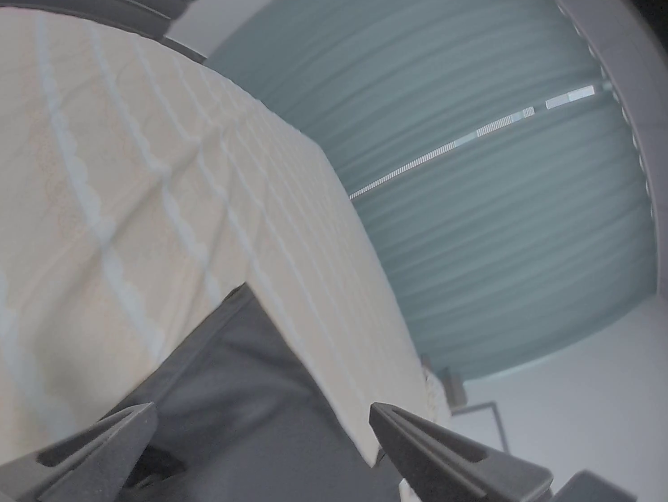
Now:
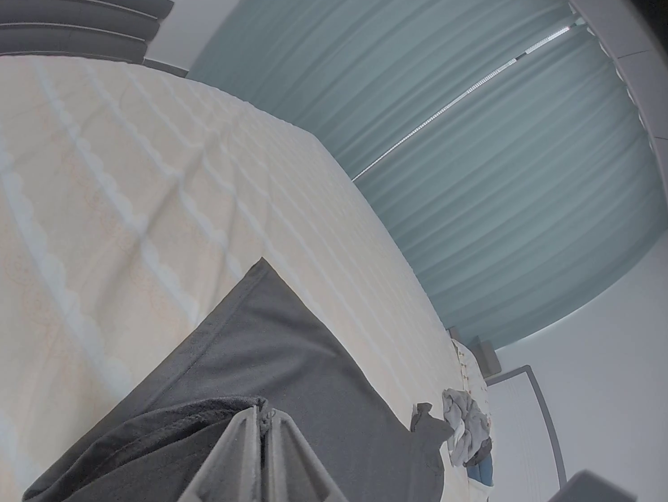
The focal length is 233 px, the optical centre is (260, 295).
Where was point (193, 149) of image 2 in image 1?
[189, 142]
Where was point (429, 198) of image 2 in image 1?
[422, 227]
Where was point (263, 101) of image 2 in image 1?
[274, 102]
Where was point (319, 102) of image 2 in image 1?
[331, 113]
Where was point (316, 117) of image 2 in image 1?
[324, 128]
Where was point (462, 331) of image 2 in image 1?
[434, 360]
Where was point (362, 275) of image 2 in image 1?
[348, 302]
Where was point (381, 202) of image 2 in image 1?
[375, 223]
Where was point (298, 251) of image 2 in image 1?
[286, 273]
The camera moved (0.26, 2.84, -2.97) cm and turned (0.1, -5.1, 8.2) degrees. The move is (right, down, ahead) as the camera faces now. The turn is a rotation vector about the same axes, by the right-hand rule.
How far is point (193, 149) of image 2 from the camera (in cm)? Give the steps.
Same point in image 1: (189, 142)
Lens distortion: too large to triangulate
Depth: about 27.9 cm
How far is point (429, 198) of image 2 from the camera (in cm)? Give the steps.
Same point in image 1: (422, 227)
Lens distortion: too large to triangulate
Depth: about 118.7 cm
